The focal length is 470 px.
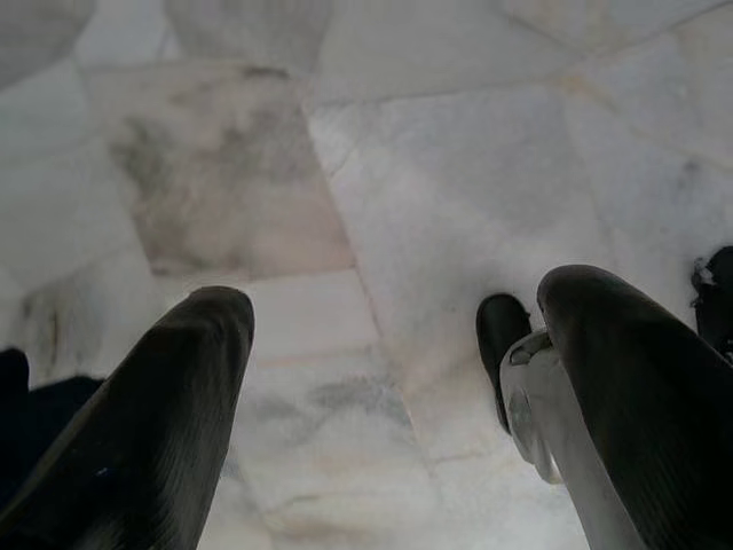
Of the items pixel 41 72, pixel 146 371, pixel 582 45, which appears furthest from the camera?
pixel 41 72

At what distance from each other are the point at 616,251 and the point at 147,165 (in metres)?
0.672

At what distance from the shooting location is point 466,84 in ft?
1.989

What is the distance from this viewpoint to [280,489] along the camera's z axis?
0.695 m

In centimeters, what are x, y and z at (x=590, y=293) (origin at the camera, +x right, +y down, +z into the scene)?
(4.2, 0.4, 8.9)

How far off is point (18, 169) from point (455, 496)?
34.53 inches

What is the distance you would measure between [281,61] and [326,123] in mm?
108

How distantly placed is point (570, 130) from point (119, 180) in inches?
25.78

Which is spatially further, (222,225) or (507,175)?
(222,225)

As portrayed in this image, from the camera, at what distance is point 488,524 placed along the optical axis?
645 millimetres

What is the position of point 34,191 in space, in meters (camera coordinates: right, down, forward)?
(-0.564, -0.139, 0.780)

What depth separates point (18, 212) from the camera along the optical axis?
0.792 meters

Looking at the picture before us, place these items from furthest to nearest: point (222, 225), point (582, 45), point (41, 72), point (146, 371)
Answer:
point (41, 72), point (222, 225), point (582, 45), point (146, 371)

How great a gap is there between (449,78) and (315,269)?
1.021ft

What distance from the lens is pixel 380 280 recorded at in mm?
641

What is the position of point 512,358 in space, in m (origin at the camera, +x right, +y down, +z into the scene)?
(0.125, 0.073, 0.411)

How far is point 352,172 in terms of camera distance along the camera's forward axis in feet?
2.090

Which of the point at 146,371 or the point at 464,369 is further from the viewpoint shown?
the point at 464,369

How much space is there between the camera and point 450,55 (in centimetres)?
60.6

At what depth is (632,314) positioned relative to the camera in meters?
0.077

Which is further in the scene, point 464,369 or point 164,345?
point 464,369

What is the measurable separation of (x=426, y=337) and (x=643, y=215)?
317mm

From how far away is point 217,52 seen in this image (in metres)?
0.658
